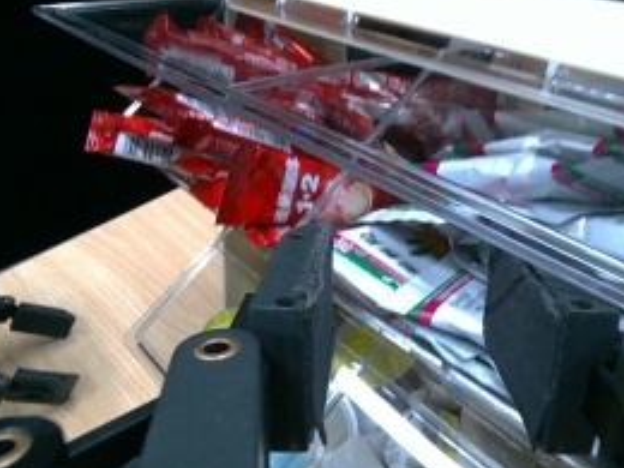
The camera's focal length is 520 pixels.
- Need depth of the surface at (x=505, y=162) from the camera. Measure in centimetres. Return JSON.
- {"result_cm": 15.7}
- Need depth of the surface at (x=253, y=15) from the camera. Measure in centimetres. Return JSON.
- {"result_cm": 25.7}
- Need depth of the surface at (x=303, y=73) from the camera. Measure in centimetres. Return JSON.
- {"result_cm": 22.4}
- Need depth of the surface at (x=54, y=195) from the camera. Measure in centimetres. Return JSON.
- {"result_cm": 112.3}
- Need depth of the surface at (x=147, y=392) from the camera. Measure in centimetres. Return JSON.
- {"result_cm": 38.4}
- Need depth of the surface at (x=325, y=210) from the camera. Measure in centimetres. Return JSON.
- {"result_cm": 18.2}
